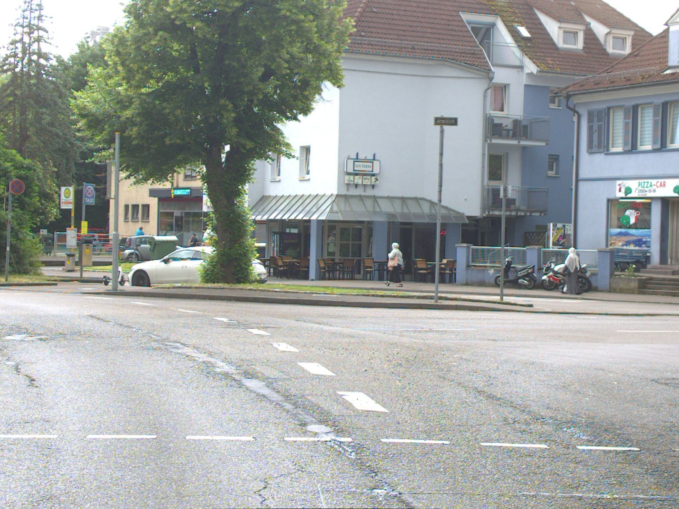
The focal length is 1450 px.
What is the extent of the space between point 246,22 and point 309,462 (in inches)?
1097

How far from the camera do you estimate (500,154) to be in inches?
2352

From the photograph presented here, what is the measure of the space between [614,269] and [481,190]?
35.3 feet

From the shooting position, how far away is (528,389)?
49.2ft

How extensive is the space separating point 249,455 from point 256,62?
27.5 metres

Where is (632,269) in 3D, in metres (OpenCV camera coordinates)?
(10.48, 0.53, 52.21)

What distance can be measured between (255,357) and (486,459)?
7808 mm

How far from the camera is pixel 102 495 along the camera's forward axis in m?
8.24

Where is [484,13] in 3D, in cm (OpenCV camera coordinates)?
(613, -1014, 6162)

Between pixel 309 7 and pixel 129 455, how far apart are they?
82.0ft

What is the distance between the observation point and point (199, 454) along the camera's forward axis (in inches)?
384

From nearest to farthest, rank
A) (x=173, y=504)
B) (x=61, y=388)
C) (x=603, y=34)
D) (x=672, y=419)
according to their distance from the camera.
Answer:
(x=173, y=504), (x=672, y=419), (x=61, y=388), (x=603, y=34)

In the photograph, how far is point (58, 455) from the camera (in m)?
9.66

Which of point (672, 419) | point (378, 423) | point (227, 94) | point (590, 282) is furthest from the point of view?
point (590, 282)

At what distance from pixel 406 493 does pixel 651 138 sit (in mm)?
45128

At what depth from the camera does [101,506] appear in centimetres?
787

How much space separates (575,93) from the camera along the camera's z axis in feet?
179

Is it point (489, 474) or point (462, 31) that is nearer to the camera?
point (489, 474)

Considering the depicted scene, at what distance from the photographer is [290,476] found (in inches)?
352

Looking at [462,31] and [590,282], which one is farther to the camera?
[462,31]

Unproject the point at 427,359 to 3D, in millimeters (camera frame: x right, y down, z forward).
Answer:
(1093, 1296, 18078)

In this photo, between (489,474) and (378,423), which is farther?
(378,423)

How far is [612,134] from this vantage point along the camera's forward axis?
53.7 meters
